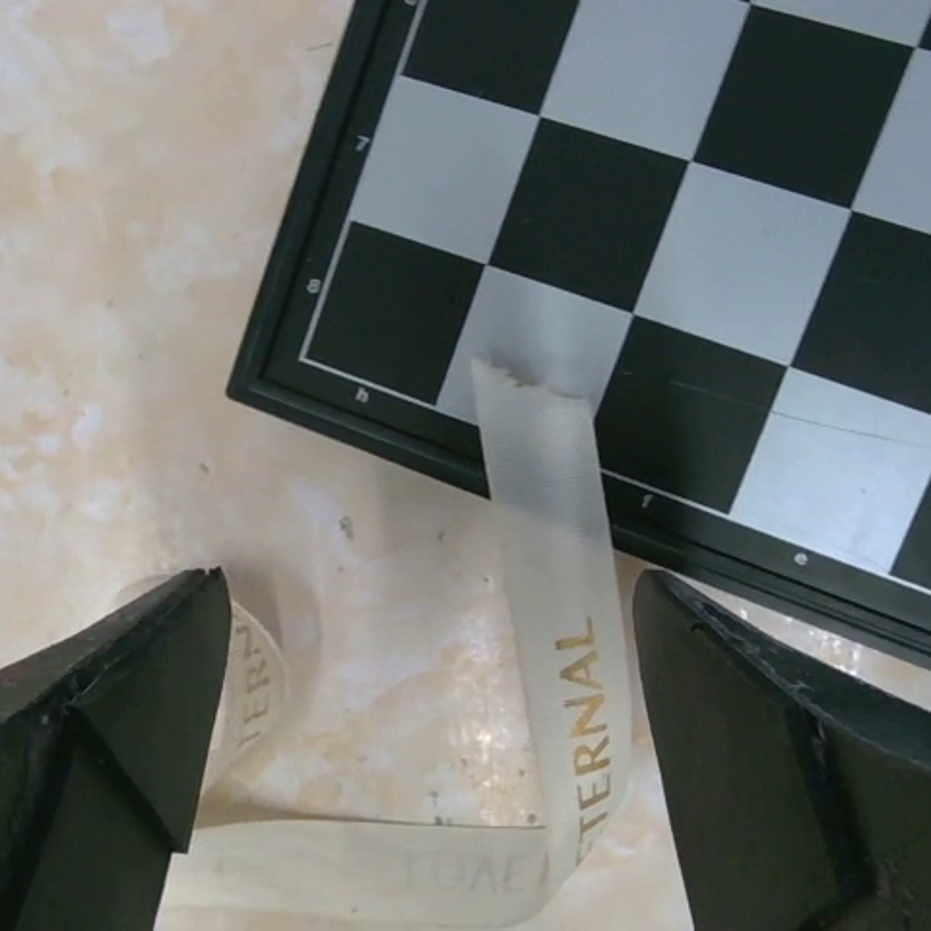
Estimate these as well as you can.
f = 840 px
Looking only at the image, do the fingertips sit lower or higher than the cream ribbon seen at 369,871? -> The fingertips are higher in the image.
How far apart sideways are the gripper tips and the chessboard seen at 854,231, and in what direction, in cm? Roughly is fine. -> Just about 9 cm to the right.
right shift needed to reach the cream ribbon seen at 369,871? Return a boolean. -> false
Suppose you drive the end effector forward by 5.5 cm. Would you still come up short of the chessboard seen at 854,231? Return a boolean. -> true
